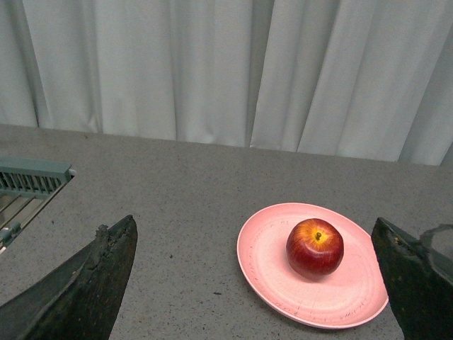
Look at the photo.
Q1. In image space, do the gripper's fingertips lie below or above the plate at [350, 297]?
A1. Above

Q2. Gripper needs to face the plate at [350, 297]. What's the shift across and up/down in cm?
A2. Right: 16.4 cm; down: 27.8 cm

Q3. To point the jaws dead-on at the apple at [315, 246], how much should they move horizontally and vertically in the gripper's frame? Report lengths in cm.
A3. Right: 11.1 cm; down: 20.8 cm

